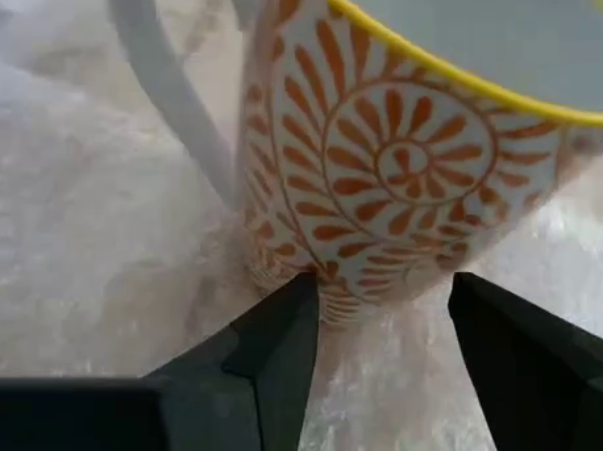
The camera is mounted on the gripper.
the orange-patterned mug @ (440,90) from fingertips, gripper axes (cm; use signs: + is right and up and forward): 0.3, 5.2, -3.2
